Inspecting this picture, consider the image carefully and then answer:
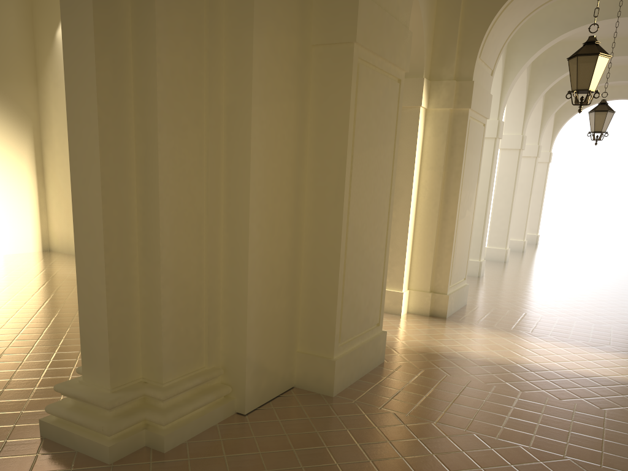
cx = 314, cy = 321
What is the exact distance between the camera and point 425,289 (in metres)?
9.77

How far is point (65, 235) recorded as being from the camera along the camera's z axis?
1449 cm

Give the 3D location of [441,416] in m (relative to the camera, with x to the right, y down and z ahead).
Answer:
(1.33, 0.99, 5.58)

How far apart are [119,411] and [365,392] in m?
2.72

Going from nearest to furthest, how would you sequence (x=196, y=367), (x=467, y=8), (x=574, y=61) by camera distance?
(x=196, y=367) → (x=574, y=61) → (x=467, y=8)

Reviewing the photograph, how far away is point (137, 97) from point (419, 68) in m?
6.00

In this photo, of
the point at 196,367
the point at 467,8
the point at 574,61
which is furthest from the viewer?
the point at 467,8

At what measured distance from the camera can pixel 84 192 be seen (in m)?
4.22

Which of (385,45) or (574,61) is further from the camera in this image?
(574,61)

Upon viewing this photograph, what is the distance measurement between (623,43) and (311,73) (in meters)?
14.1

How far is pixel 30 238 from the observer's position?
14436 mm

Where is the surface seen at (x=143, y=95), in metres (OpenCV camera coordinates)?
(-1.33, -1.76, 4.19)

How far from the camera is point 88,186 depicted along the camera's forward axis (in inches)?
165

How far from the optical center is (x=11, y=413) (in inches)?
202

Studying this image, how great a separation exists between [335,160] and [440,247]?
4.67 meters

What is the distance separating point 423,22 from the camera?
27.5 ft

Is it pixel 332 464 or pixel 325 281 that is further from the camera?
pixel 325 281

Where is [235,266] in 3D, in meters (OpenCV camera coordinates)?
(-0.73, -0.51, 5.03)

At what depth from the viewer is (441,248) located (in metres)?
9.59

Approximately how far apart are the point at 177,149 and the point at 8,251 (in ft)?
38.5

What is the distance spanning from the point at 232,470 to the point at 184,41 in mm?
3446

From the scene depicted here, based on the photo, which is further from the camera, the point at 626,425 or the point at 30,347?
the point at 30,347

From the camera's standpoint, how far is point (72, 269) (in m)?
12.4
